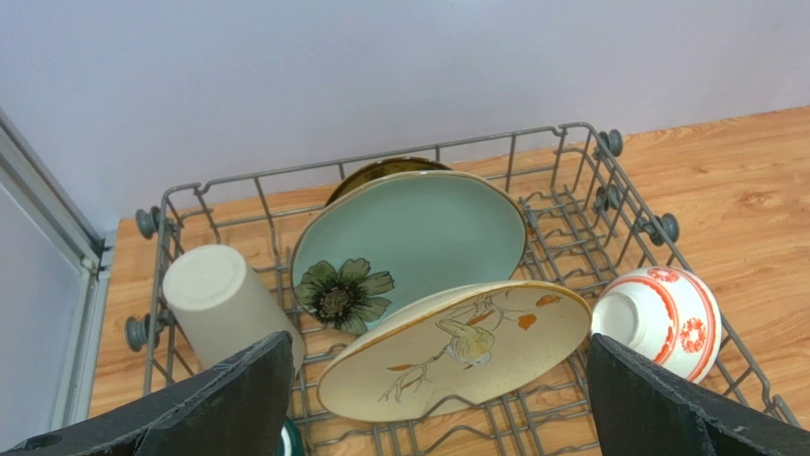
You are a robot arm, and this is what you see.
When the beige cup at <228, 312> is dragged toward the photo's centre, which side of it trails, right or left?
A. left
B. right

A. left

Would a gripper entering from the right border of the photo reach the beige cup sooner than one entering from the left border?
A. no
B. yes

A. no

Would the bowl at <655, 312> be cut away before the middle if you cropped the photo bit by bit from its left side?
A. no
B. yes

A. no

